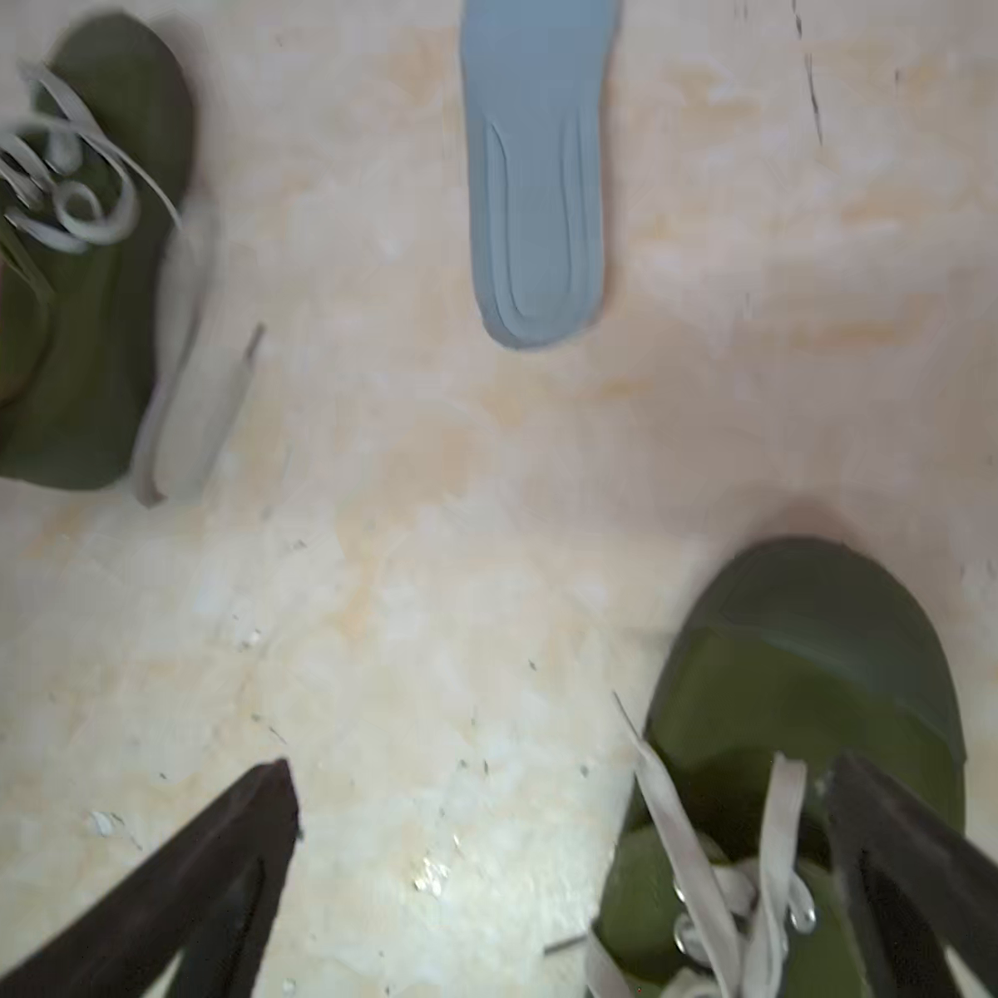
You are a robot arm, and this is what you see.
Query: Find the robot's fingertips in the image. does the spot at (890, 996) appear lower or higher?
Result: Lower
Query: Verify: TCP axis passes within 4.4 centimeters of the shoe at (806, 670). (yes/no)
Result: No
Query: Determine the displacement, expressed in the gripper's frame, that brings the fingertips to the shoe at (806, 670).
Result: 8.2 centimeters to the right, 4.4 centimeters down, 7.9 centimeters forward
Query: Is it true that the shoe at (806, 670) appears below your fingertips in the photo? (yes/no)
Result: No
